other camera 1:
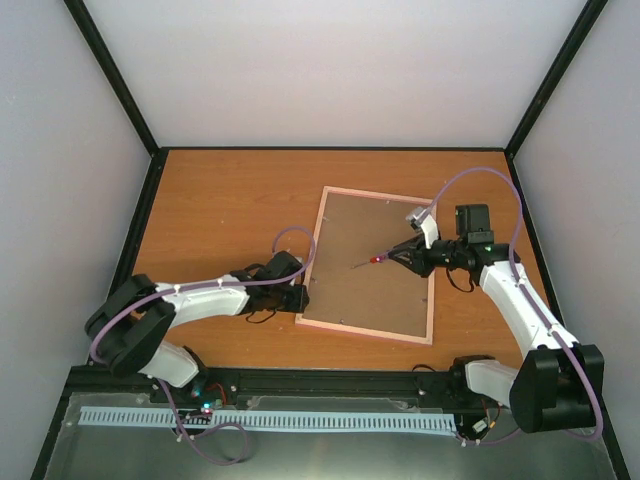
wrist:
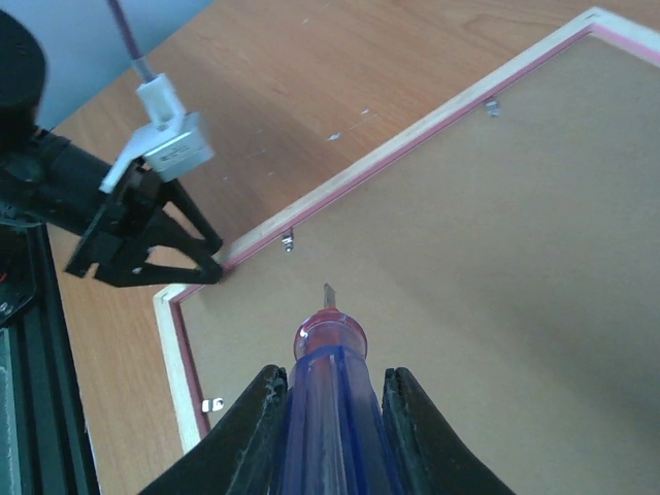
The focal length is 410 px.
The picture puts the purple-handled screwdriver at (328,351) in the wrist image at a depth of 0.096m.
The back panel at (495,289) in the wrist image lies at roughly 0.260m from the camera.
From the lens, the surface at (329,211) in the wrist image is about 0.343m away.
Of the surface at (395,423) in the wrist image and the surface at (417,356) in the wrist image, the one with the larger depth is the surface at (417,356) in the wrist image.
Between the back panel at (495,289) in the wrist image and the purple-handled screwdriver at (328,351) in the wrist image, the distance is 0.196m.
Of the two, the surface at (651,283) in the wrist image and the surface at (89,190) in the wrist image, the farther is the surface at (89,190) in the wrist image.
